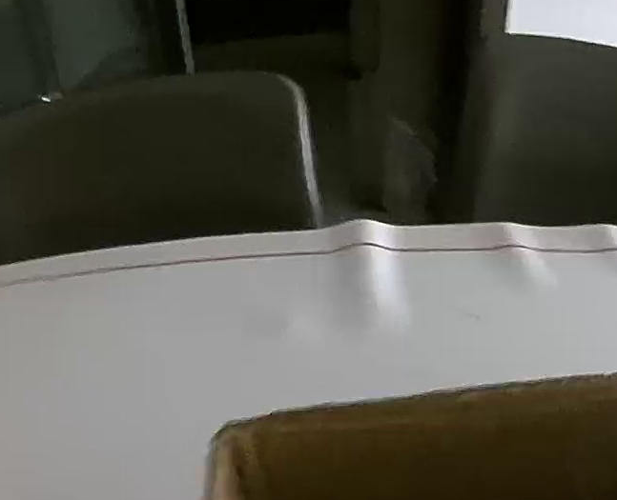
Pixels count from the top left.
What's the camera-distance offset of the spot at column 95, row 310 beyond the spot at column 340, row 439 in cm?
29.2 centimeters.
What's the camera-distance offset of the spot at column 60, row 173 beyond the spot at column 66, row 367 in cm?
14.5 centimeters.
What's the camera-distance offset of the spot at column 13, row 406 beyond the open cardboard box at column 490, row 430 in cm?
21.8 centimeters.
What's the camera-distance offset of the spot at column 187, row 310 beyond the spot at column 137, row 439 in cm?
9.3 centimeters.
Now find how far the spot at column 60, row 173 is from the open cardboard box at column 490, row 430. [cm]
52.3 centimeters.
